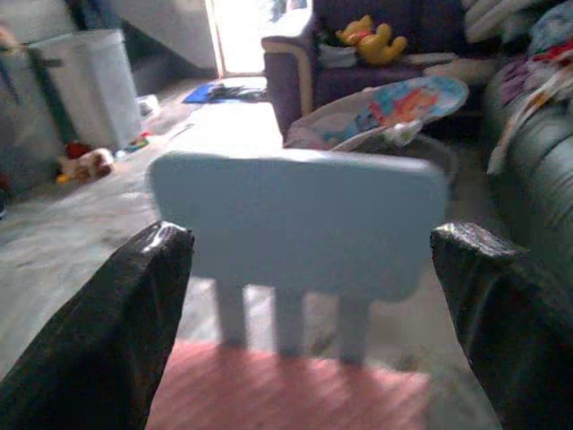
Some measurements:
How far does the camera sit from the spot at (293, 248)? In centimetres, please. Roughly is fine. Write numbers in words.
Forty-five centimetres.

What's the range from the camera to the pillow at pixel (286, 394)? In centimetres, please. Roughly is fine. Write numbers in words.
Forty-six centimetres.

Of the spot at (473, 282) and the spot at (289, 216), which is a longer way from the camera?
The spot at (289, 216).

Which is farther out, the spot at (424, 84) or the spot at (551, 58)?
The spot at (424, 84).

the depth at the spot at (343, 400)? In centimetres, please. Roughly is fine. Write numbers in words.
Forty-five centimetres.

